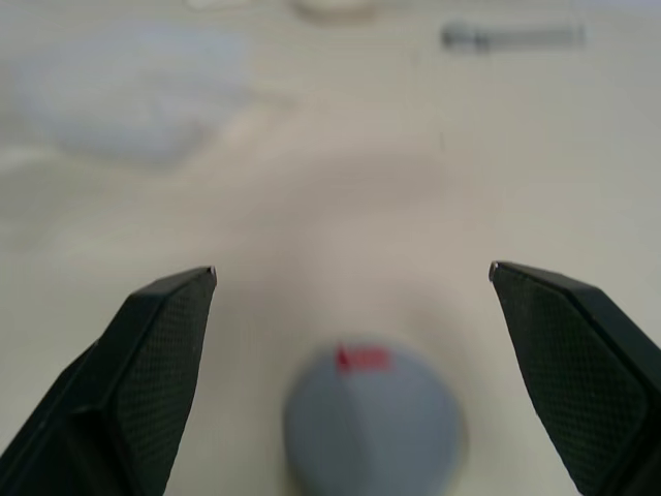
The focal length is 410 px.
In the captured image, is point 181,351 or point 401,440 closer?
point 181,351

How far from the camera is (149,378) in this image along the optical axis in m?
0.065

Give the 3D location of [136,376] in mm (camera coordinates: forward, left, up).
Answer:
(61, 28, -20)

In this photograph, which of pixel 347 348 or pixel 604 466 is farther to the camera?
pixel 347 348

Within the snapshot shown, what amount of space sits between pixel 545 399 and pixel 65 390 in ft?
0.270

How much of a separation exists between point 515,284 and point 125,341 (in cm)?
7.9

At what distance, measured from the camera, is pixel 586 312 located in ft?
0.224

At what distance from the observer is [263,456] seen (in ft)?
0.333

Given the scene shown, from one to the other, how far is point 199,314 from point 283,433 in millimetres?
44

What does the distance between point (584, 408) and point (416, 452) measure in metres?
0.056

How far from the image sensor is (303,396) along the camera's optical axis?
4.74 inches

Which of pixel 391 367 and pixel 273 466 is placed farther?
pixel 391 367

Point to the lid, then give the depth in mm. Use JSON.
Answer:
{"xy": [371, 426], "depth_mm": 117}

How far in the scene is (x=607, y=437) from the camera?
62mm

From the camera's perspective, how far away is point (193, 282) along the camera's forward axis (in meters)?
0.086

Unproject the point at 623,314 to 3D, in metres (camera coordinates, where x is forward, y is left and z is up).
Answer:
(0.068, -0.051, -0.012)

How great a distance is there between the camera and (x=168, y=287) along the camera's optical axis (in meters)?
0.078

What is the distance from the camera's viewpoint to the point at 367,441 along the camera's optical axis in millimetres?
114
